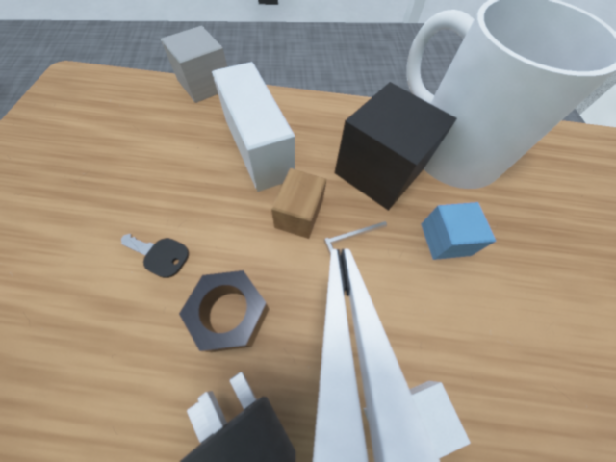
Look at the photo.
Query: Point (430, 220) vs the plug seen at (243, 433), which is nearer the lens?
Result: plug seen at (243, 433)
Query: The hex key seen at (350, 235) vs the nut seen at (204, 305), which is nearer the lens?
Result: nut
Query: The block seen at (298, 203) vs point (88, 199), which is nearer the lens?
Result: block seen at (298, 203)
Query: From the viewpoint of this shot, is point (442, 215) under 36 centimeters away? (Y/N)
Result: Y.
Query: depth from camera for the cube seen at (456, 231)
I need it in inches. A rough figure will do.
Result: 6
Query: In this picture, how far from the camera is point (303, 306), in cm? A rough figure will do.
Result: 16
